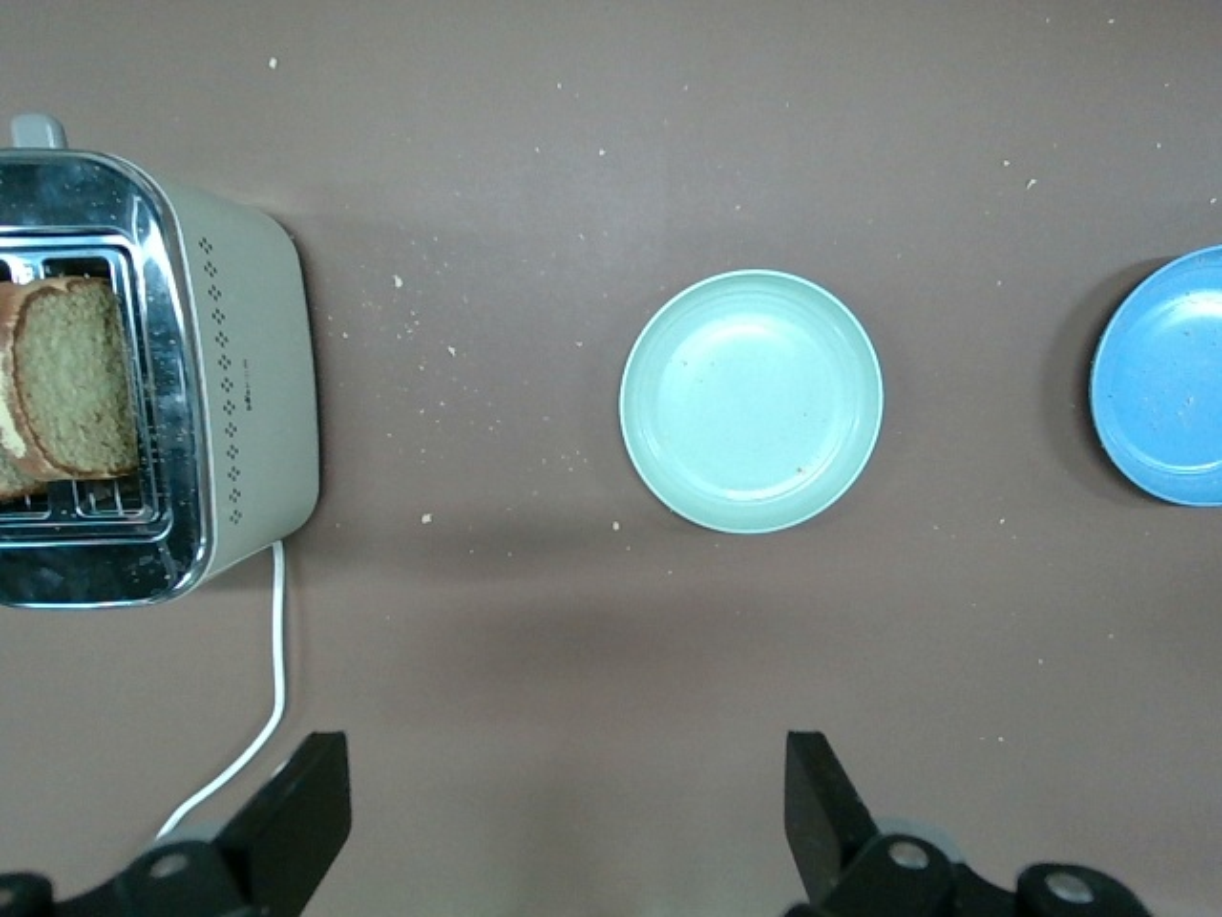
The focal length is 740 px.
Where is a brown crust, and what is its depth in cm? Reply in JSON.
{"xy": [20, 297], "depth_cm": 35.1}
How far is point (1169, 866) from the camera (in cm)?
64.5
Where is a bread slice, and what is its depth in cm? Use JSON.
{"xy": [65, 390], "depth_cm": 37.1}
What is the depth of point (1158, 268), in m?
0.562
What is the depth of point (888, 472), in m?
0.587
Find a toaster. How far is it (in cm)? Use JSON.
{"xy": [201, 268], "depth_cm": 40.9}
